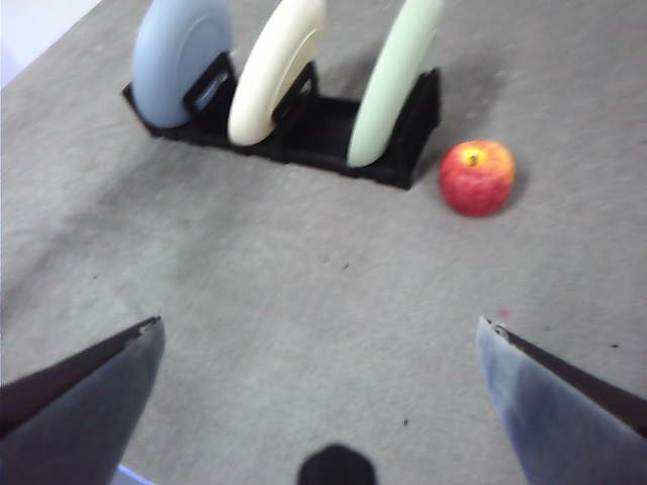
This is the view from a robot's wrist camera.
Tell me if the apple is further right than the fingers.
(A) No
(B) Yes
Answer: B
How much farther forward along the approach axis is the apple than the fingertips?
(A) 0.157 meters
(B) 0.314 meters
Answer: B
